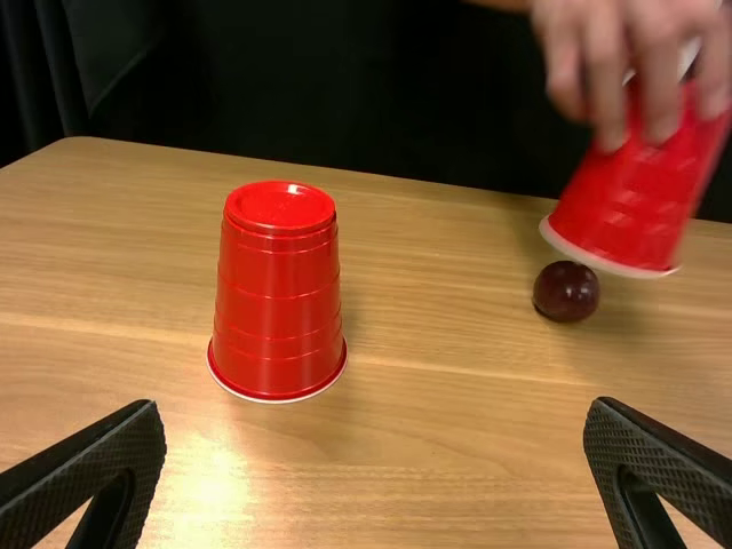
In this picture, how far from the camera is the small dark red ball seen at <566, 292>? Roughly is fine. approx. 0.36 metres
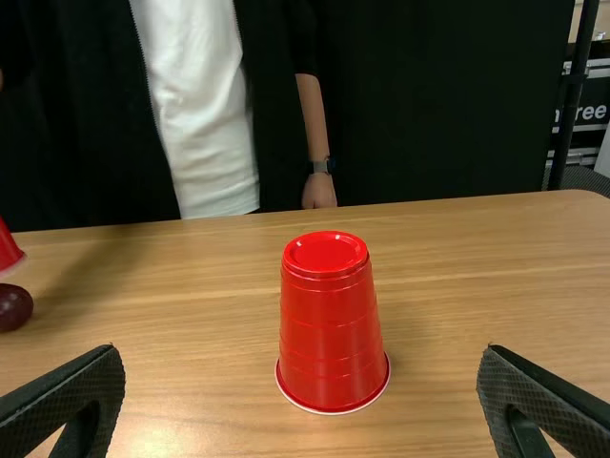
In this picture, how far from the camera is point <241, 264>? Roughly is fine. approx. 0.48 metres
